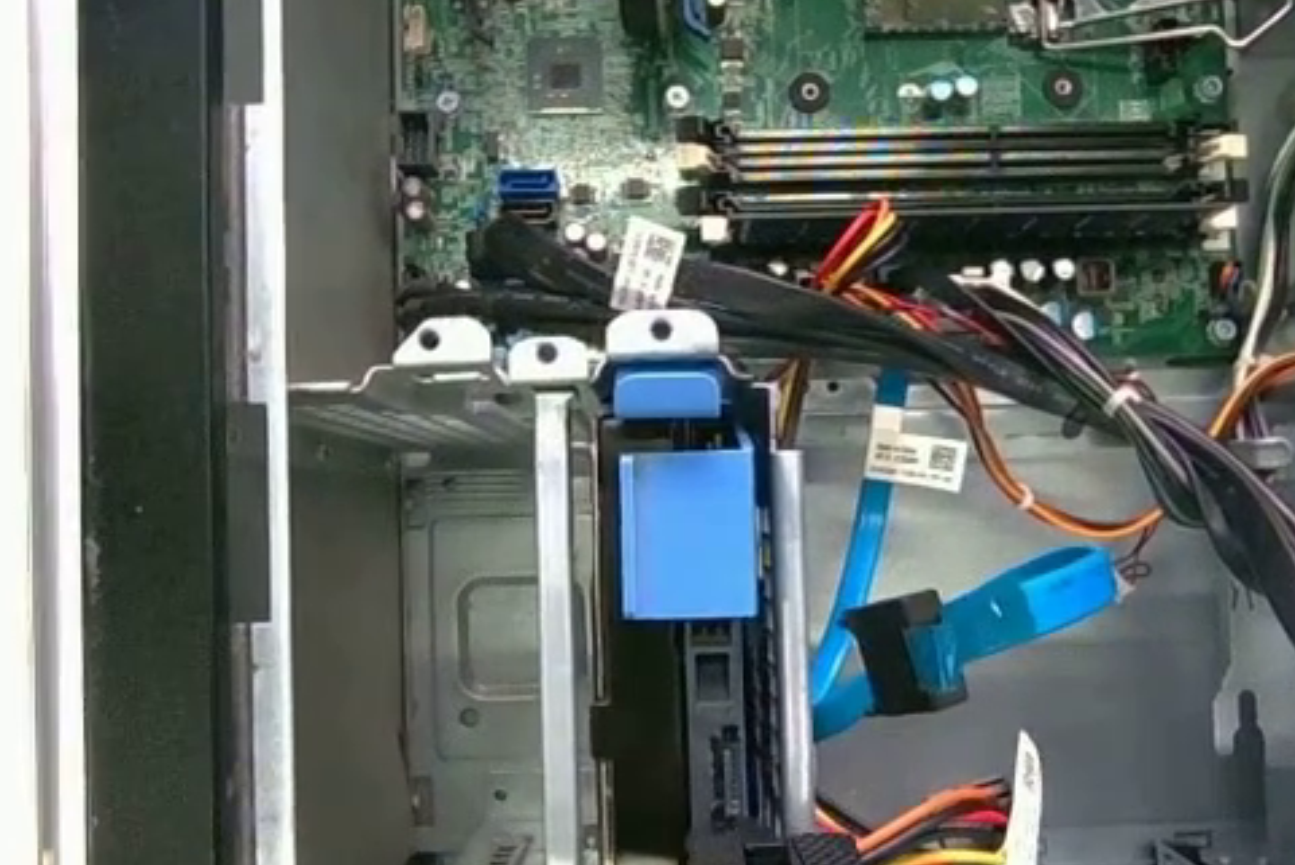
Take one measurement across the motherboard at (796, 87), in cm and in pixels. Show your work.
True size ≈ 24.1 cm
Edges: (402, 87), (1226, 87)
Apparent size = 1226 - 402 = 824 px
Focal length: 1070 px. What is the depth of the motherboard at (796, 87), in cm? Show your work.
Distance from the camera = focal length · true size / apparent size = 1070 · 24.1 / 824 = 31.3 cm
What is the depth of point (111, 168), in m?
0.150
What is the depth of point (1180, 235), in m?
0.312
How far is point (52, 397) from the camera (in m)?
0.323
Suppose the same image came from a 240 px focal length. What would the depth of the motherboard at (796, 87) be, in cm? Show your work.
Distance from the camera = focal length · true size / apparent size = 240 · 24.1 / 824 = 7.0 cm
